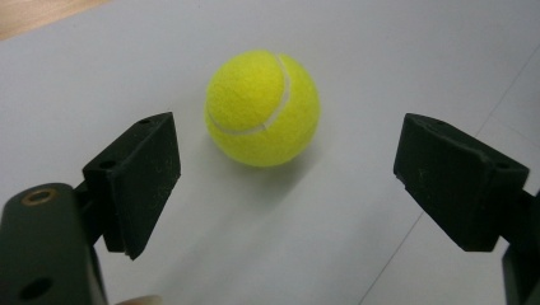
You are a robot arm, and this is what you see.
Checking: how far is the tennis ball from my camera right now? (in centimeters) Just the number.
13.1

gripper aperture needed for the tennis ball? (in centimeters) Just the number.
6.0

